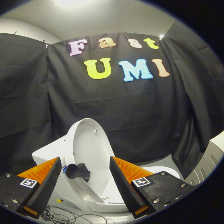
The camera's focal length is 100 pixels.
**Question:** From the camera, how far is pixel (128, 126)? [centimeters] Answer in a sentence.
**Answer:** Looking through the camera, pixel (128, 126) is about 108.1 cm away.

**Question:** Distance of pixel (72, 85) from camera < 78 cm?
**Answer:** no

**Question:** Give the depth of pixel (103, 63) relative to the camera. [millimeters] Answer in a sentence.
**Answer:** Pixel (103, 63) sits 1131 mm from the camera.

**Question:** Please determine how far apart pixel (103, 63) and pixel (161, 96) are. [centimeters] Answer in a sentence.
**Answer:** The 3D distance between pixel (103, 63) and pixel (161, 96) comes to 81.8 cm.

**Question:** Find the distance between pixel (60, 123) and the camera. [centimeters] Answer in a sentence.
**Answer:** The depth of pixel (60, 123) is 99.5 cm.

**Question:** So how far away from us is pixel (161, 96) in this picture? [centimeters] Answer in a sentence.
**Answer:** Pixel (161, 96) is at a depth of 111.3 cm.

